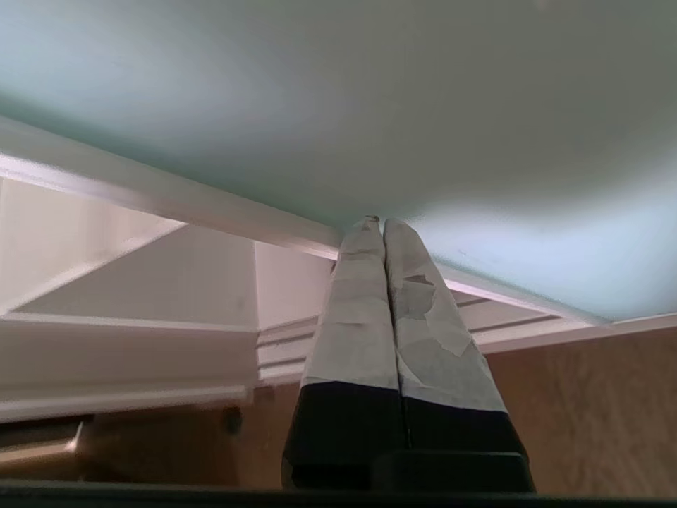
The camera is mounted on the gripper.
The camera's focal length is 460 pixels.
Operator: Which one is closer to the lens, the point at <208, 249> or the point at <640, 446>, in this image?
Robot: point at <640, 446>
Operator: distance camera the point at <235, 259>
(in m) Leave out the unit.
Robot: 0.92
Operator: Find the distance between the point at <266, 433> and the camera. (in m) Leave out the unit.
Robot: 0.96
